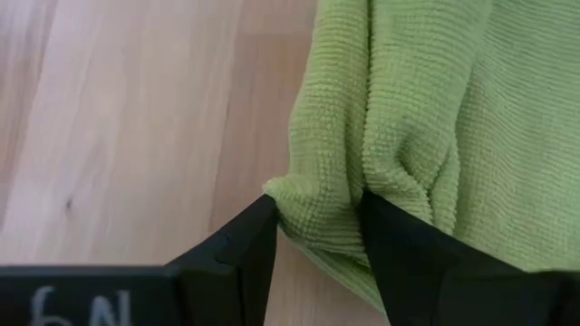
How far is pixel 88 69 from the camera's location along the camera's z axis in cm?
12.8

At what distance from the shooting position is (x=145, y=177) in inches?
4.76

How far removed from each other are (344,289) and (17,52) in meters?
0.179

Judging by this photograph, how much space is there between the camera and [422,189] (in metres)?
0.114

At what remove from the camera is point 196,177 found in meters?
0.119

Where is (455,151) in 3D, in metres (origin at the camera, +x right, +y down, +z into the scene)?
(0.067, -0.005, 0.119)

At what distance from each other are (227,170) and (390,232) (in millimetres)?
67

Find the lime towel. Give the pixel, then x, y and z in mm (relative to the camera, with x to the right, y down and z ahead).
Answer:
[316, 207], at (10, 16, 108)

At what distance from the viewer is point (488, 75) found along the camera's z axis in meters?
0.128

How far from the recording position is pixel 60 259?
12.1 cm

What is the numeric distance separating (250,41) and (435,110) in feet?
0.259

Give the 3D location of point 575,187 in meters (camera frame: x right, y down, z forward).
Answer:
(0.119, 0.010, 0.121)

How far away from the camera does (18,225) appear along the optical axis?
0.125m

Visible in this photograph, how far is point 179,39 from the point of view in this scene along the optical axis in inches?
4.93

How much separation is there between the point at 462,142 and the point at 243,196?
0.095 meters
